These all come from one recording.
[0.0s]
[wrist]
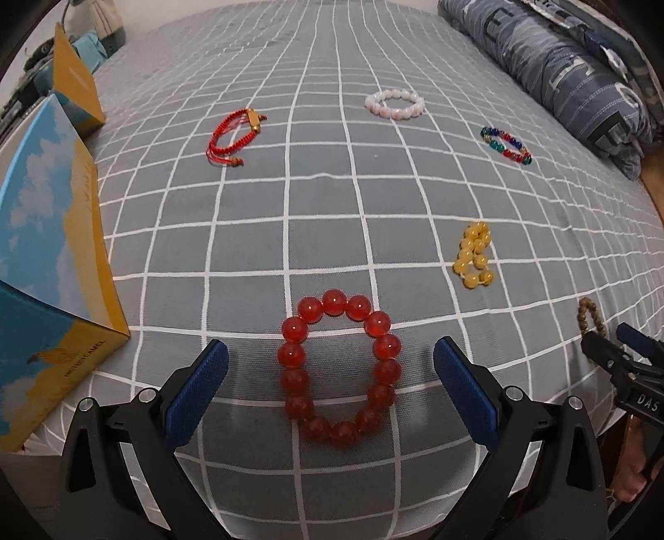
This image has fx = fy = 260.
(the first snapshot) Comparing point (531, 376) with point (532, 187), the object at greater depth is point (532, 187).
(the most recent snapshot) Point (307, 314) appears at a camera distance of 132 mm.
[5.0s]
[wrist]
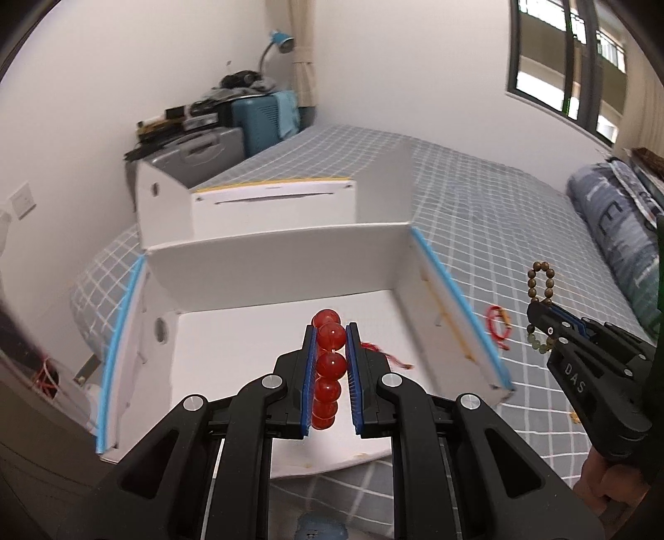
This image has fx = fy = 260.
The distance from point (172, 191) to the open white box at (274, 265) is 230 mm.
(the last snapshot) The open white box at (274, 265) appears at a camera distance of 303 mm.
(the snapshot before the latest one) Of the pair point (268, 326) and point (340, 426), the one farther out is point (268, 326).
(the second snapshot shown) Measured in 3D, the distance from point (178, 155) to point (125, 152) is 276 mm.
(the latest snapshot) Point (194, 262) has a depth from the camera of 271 mm.
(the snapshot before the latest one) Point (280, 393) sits 116 mm from the camera.
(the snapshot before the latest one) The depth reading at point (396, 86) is 266 mm.
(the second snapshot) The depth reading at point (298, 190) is 492 mm.
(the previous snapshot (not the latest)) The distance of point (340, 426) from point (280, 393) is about 34 mm.
